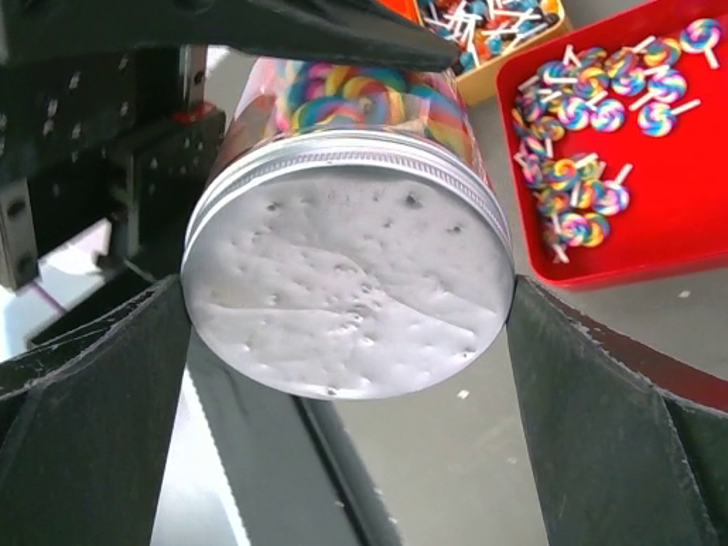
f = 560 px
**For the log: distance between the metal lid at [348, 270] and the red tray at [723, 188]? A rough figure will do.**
about 0.36 metres

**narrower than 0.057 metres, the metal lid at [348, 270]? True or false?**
false

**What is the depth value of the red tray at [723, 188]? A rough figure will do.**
about 0.39 metres

